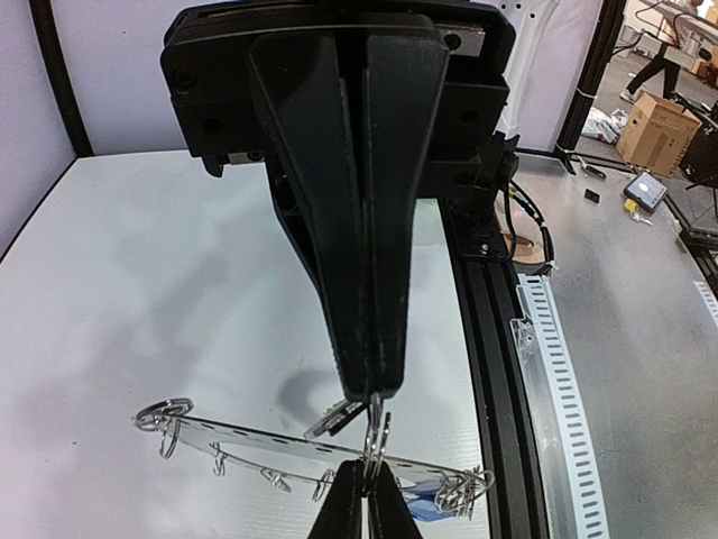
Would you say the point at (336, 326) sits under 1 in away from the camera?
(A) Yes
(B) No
B
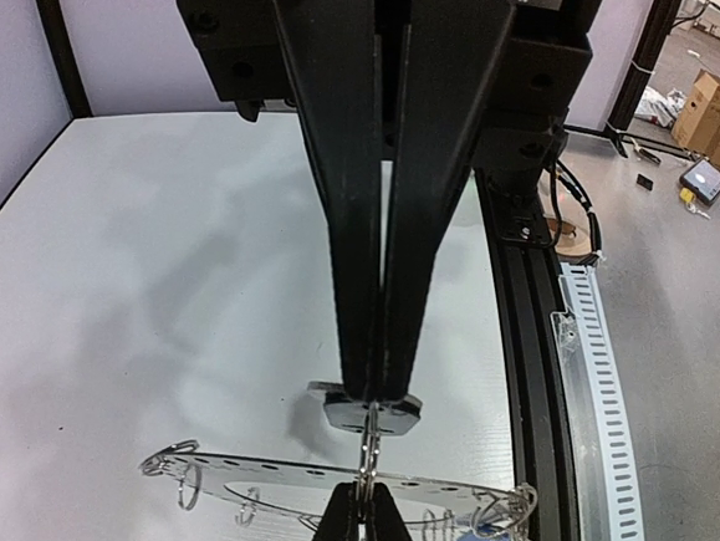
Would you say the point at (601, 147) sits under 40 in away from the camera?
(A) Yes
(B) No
A
